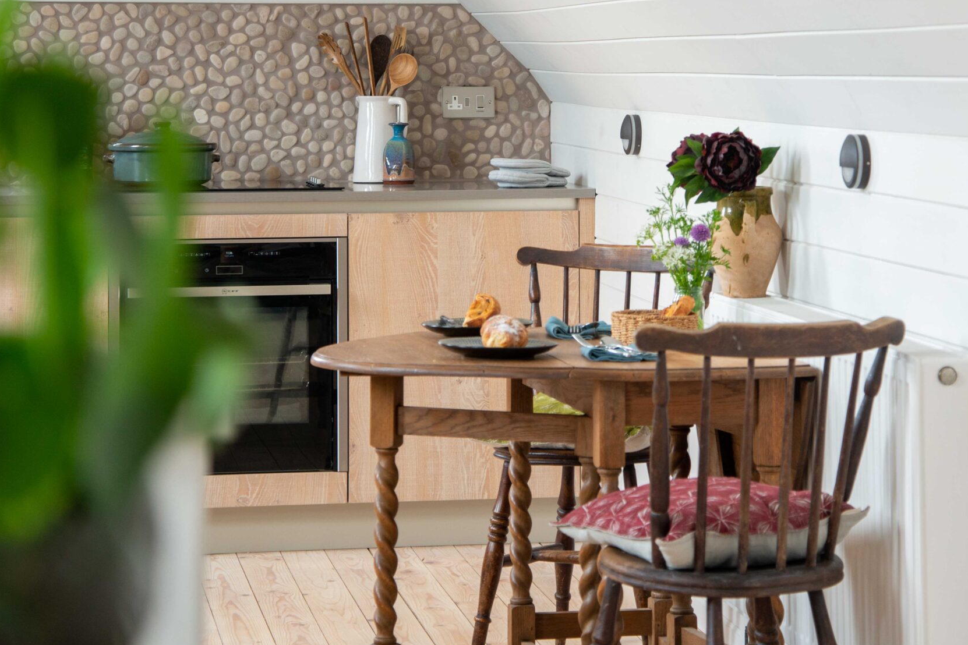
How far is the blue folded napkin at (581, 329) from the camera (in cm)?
349.6
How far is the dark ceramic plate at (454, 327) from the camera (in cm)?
353.1
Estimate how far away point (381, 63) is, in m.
5.352
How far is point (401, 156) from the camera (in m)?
5.105
